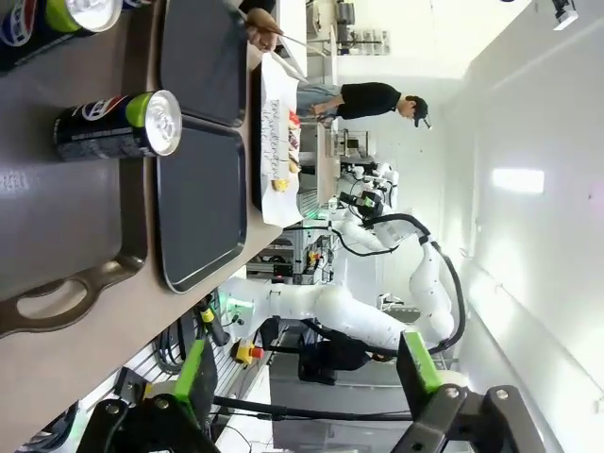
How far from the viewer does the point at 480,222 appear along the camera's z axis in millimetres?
3793

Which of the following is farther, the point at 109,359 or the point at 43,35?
the point at 109,359

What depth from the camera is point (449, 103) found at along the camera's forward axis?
4436 mm

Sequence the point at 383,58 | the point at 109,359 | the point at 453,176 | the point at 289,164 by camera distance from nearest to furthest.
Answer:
1. the point at 109,359
2. the point at 289,164
3. the point at 383,58
4. the point at 453,176

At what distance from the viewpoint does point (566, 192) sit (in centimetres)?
206.5

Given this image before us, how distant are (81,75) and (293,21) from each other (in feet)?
4.081

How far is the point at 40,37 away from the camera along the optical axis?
0.463 ft

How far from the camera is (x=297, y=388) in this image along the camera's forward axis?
4.004m

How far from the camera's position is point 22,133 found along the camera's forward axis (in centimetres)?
20.9

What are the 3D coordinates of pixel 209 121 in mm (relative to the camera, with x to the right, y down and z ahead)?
(-166, -195, 576)

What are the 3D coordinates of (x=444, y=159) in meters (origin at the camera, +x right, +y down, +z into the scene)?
(2.117, -1.068, 4.734)

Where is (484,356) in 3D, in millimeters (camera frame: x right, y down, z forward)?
(2125, 1461, 3406)

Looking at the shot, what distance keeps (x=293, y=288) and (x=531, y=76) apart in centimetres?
307.4

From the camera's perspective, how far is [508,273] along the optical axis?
3.014 meters

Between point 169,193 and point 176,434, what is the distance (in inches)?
16.54

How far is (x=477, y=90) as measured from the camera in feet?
12.448

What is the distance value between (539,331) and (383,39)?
3.737m

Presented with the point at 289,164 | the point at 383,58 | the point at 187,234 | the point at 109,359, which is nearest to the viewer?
the point at 109,359

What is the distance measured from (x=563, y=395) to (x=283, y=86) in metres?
2.645

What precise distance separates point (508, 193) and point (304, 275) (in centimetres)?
225.9

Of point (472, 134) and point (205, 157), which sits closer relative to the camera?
point (205, 157)

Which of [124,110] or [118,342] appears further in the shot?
[118,342]

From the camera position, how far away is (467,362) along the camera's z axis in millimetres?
3892
